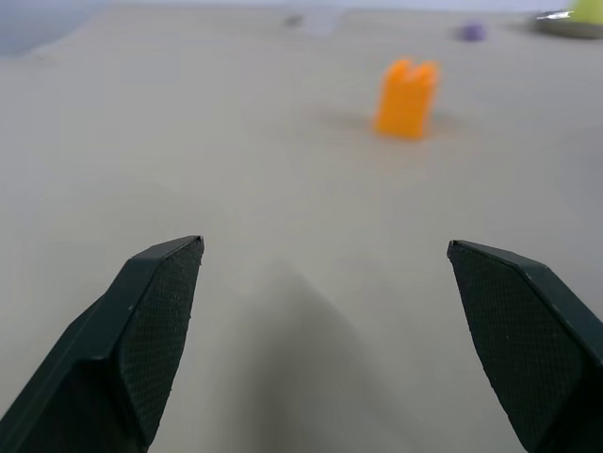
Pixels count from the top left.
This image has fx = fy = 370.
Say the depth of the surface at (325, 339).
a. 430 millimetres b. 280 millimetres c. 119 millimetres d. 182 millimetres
c.
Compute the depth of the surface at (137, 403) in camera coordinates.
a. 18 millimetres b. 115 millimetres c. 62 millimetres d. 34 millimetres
c.
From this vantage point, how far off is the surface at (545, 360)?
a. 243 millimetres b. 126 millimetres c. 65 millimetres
c.
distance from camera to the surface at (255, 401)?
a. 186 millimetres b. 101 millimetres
b.
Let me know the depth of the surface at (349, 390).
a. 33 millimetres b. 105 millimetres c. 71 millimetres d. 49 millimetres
b.
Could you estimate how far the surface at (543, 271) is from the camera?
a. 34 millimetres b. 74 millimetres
b.
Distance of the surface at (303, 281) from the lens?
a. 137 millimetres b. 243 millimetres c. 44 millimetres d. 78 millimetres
a.
